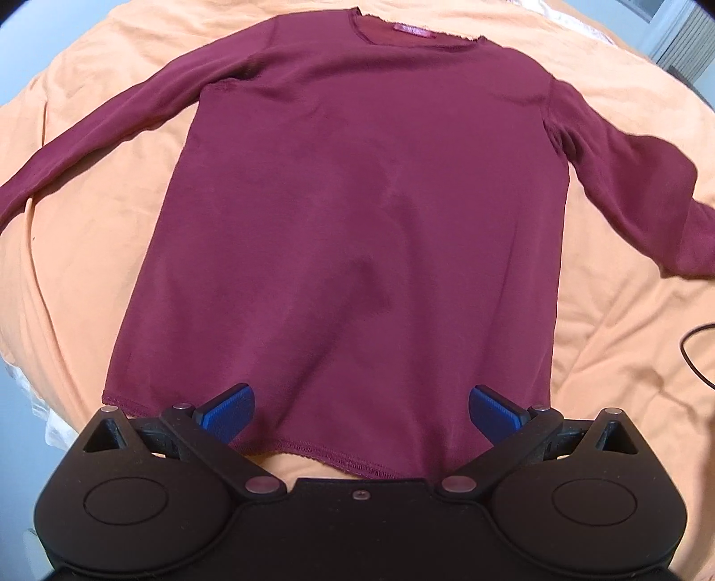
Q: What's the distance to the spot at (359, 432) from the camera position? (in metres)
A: 0.214
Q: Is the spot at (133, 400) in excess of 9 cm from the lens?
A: Yes.
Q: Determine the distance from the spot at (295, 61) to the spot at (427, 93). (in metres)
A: 0.151
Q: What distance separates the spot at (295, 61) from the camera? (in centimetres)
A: 29.1
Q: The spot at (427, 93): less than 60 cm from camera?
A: Yes.
